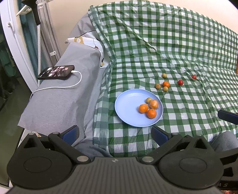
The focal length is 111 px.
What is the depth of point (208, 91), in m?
0.490
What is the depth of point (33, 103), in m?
0.280
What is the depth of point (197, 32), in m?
0.551
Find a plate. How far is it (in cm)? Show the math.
Location: (126, 107)
Edges: (114, 108), (163, 108)
Span in pixels = 163 − 114 = 49 px
Real span ≈ 19.7 cm
Depth = focal length × real span / span in pixels = 111 × 19.7 / 49 = 44.6 cm
